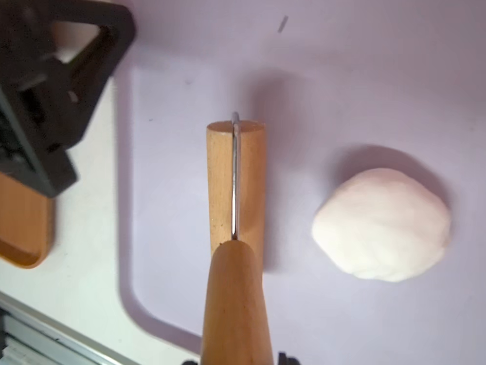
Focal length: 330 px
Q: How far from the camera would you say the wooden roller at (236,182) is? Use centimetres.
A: The depth is 15 centimetres.
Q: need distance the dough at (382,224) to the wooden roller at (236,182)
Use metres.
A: Roughly 0.08 metres.
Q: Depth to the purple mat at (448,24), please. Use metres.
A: It's roughly 0.15 metres from the lens.
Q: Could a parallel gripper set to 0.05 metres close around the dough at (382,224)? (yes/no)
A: no
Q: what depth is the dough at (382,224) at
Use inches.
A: 7 inches from the camera.
